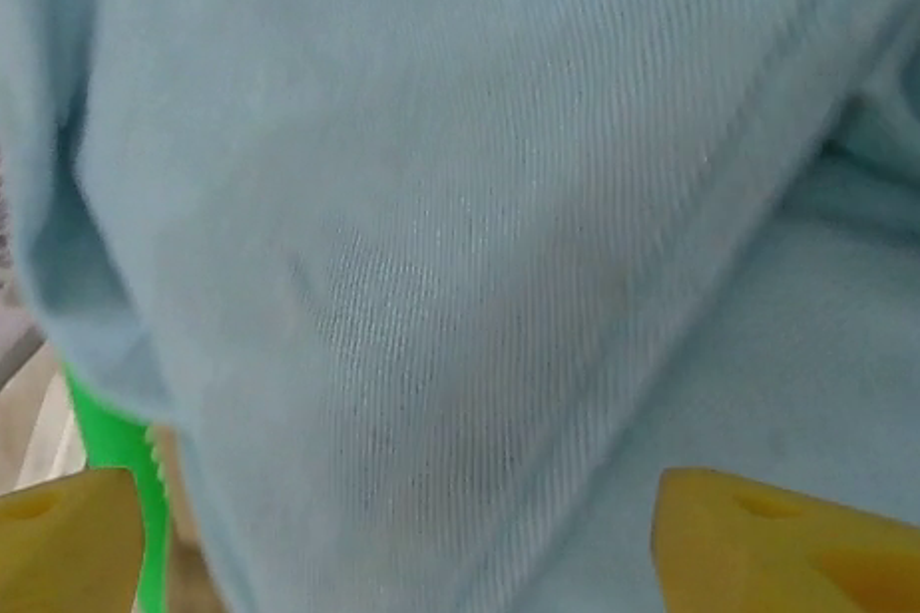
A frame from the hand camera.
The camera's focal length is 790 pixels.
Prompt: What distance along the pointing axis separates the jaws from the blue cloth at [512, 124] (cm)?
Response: 4.6 centimetres

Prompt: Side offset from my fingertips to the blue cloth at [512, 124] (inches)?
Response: 0.7 inches right

